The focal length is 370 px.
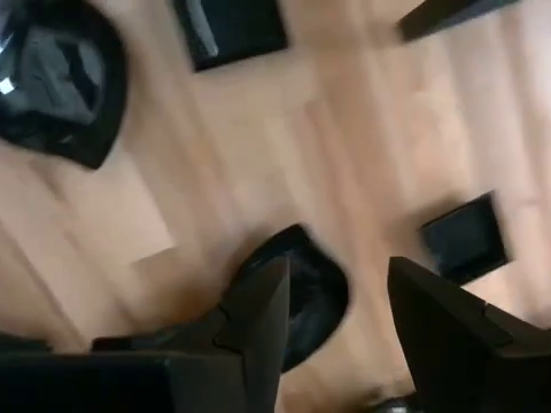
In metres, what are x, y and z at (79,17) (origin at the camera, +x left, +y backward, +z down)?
(0.101, -0.200, -0.098)

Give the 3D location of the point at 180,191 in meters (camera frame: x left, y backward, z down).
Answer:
(0.061, -0.248, -0.010)

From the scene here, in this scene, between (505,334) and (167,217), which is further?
(167,217)

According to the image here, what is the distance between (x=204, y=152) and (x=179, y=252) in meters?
0.07

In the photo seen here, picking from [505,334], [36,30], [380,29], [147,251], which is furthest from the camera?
[147,251]

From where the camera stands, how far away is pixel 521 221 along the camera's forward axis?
0.27 meters

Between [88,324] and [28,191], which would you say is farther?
[88,324]

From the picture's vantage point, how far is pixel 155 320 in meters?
0.27

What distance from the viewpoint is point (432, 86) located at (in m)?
0.24

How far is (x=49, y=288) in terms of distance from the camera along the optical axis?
25.7 centimetres

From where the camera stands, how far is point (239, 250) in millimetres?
261

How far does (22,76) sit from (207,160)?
105 millimetres

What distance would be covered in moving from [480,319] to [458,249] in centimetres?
22.4

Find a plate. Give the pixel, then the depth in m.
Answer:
[304, 301], 0.243 m

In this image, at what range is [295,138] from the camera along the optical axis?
24.6 cm

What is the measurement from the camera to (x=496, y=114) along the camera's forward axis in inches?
9.95

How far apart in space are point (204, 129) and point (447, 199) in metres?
0.18

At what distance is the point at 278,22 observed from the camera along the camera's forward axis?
222mm
